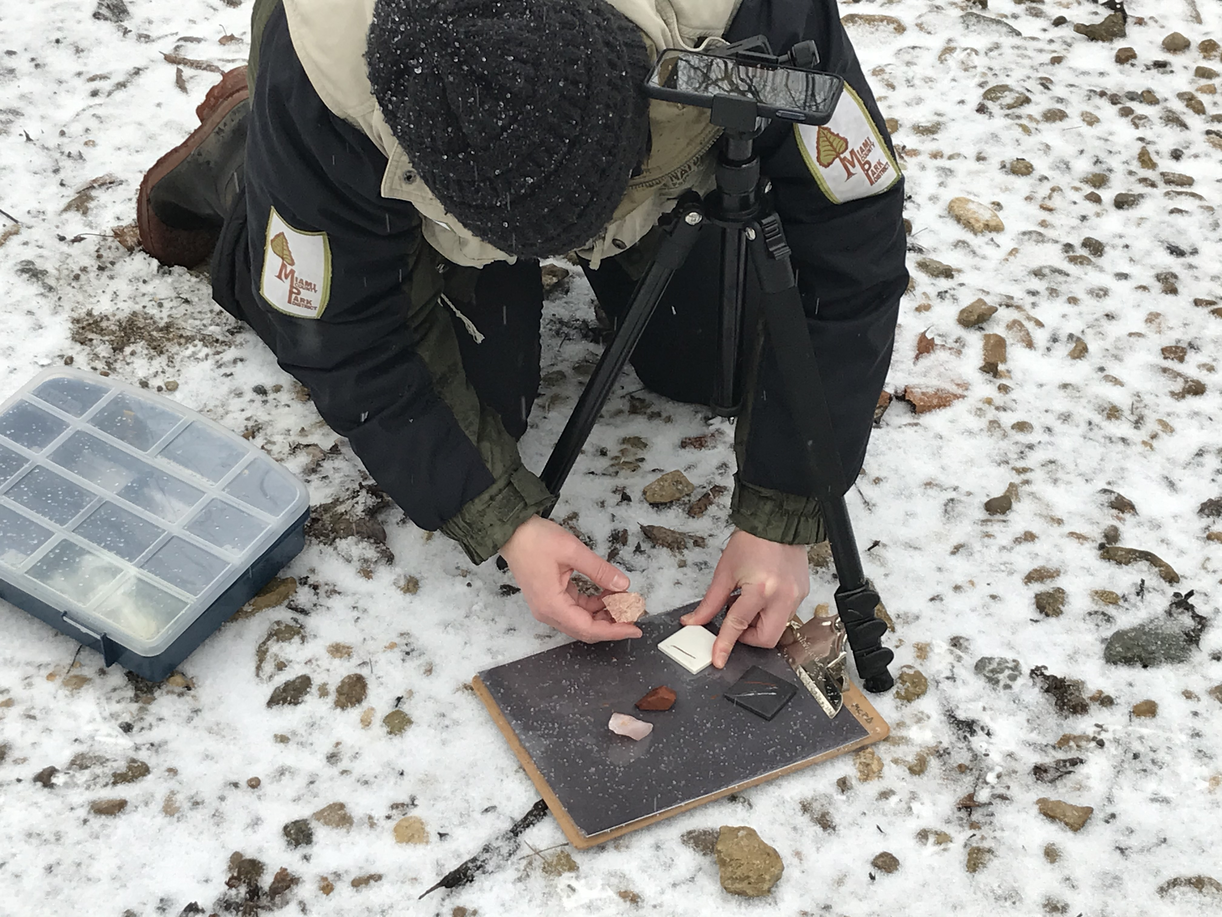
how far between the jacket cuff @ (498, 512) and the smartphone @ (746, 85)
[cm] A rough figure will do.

~53 centimeters

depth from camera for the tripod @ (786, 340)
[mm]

~1443 millimeters

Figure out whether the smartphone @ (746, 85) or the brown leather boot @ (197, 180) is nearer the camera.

the smartphone

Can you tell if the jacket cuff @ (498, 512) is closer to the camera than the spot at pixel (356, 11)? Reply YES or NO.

NO

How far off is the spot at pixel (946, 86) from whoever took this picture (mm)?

~2440 millimeters

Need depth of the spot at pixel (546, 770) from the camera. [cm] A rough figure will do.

~158 centimeters

